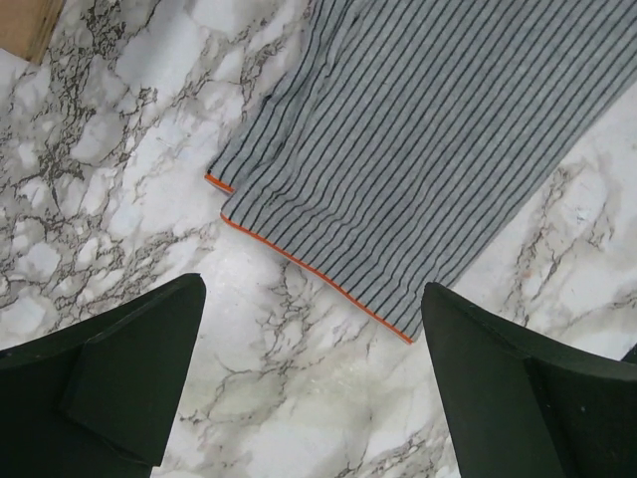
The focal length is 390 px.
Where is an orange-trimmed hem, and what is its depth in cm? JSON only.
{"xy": [240, 228], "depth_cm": 24.5}
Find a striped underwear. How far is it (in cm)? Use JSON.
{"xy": [423, 115], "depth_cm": 23.8}
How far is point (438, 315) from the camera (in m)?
0.127
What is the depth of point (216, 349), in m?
0.268
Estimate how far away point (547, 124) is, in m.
0.236
